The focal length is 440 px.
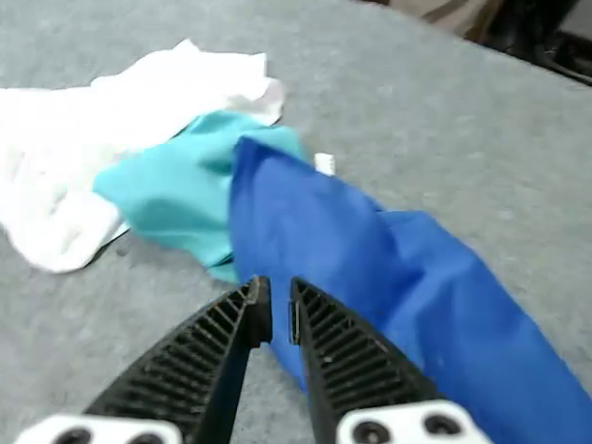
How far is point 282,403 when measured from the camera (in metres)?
0.290

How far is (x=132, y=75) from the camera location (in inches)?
16.24

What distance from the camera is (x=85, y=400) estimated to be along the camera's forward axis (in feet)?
0.945

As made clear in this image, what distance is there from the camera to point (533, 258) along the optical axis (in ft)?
1.115

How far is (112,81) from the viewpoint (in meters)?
0.409

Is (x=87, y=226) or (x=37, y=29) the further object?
(x=37, y=29)

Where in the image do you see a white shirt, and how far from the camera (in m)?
(85,133), 0.377 m

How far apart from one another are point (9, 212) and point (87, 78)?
0.161 metres

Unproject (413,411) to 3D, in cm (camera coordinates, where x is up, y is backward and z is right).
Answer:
(-3.3, -7.7, 2.0)

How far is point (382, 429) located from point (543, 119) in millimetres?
409

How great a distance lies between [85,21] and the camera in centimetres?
45.6

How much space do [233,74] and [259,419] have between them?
29.9 centimetres

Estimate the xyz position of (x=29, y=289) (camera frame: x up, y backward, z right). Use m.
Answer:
(-0.050, -0.321, -0.195)

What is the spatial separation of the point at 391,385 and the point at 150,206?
0.260 metres

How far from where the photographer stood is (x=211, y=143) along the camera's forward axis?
332 millimetres

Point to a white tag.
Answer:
[325,164]

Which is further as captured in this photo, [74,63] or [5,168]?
[74,63]

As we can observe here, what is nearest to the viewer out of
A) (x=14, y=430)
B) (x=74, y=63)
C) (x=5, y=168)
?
(x=14, y=430)

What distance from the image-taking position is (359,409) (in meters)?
0.084

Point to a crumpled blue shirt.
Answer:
(375, 270)

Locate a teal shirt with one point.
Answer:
[172,183]
